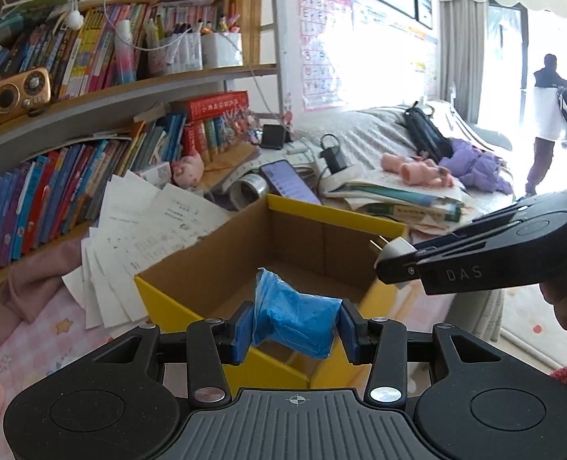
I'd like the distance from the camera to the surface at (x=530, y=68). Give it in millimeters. Roughly 2140mm.
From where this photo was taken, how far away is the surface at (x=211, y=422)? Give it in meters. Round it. Roughly 0.05m.
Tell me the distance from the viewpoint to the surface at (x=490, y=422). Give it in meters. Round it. Roughly 0.04m.
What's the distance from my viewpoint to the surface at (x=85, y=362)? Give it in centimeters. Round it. Roughly 7cm.
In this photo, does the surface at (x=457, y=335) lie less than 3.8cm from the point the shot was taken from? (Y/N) N.
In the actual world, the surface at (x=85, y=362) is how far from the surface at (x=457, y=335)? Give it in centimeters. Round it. Roughly 11cm.
